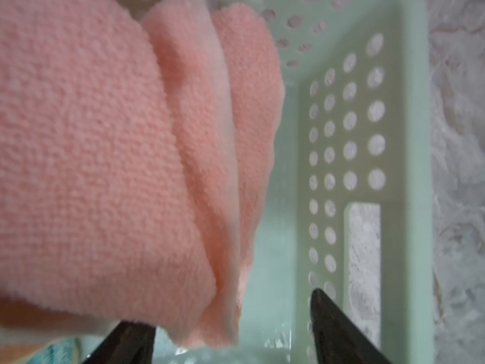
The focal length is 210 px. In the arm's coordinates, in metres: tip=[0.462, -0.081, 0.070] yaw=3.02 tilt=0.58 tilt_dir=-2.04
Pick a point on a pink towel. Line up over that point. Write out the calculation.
Pink towel: at (106, 124)
Going straight down, the gripper lands at: (213, 265)
Offset right in the picture: about -0.040 m
Offset up in the picture: about 0.061 m
Picture right, in the arm's axes = (cos(yaw), sin(yaw)) = (cos(3.02), sin(3.02)) = (-0.993, 0.121)
Picture up, in the arm's axes = (-sin(yaw), cos(yaw)) = (-0.121, -0.993)
Move = offset right * picture right + offset up * picture up = -0.040 * (-0.993, 0.121) + 0.061 * (-0.121, -0.993) = (0.032, -0.065) m
Target = tip + move = (0.462, -0.081) + (0.032, -0.065) = (0.494, -0.146) m
Distance to move = sqrt(0.032^2 + (-0.065)^2) = 0.072 m
Lined up to begin with (within 0.02 m)? 0.072 >= 0.02, so no
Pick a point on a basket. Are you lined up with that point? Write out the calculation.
Basket: at (349, 31)
Going straight down, the gripper lands at: (213, 265)
Offset right in the picture: about 0.061 m
Offset up in the picture: about 0.122 m
Picture right, in the arm's axes = (cos(yaw), sin(yaw)) = (cos(3.02), sin(3.02)) = (-0.993, 0.121)
Picture up, in the arm's axes = (-sin(yaw), cos(yaw)) = (-0.121, -0.993)
Move = offset right * picture right + offset up * picture up = 0.061 * (-0.993, 0.121) + 0.122 * (-0.121, -0.993) = (-0.075, -0.114) m
Target = tip + move = (0.462, -0.081) + (-0.075, -0.114) = (0.387, -0.195) m
Distance to move = sqrt((-0.075)^2 + (-0.114)^2) = 0.136 m
Lined up (within 0.02 m)? 0.136 >= 0.02, so no
